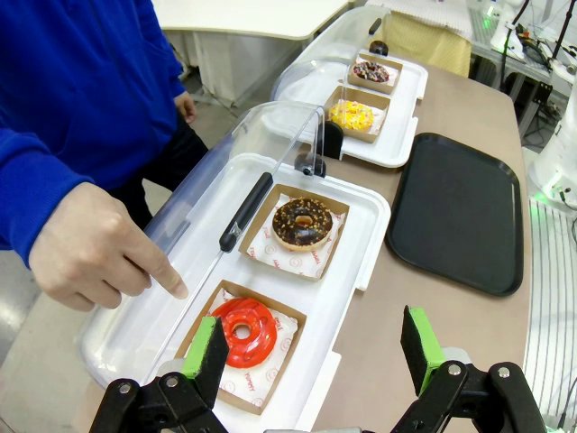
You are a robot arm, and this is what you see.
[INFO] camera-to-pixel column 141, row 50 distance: 0.558 m
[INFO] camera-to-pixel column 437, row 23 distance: 1.102 m
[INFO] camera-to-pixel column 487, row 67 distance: 1.451 m
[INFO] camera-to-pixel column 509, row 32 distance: 1.094 m
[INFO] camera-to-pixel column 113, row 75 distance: 0.522 m
